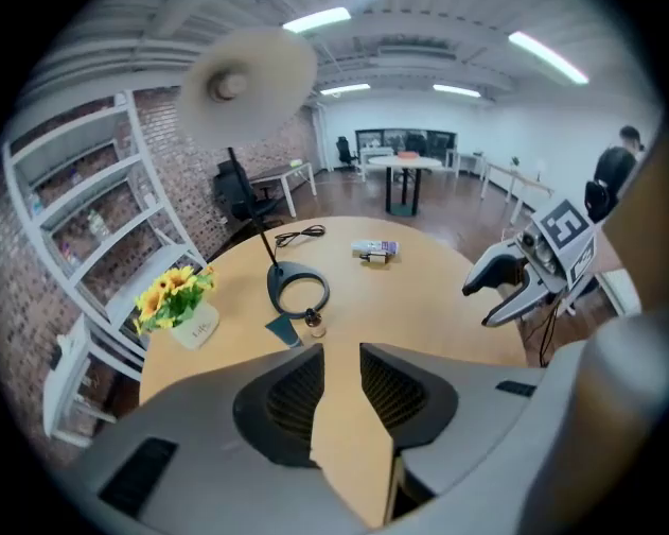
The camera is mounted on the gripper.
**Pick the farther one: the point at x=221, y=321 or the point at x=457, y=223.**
The point at x=457, y=223

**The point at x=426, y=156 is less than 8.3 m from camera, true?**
Yes

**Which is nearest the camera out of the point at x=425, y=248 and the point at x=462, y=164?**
The point at x=425, y=248

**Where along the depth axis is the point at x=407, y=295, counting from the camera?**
0.36 m

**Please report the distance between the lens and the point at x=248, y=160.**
2.34 m

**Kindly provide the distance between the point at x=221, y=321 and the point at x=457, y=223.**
2.85 m

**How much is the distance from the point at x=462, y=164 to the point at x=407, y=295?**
6.39 m

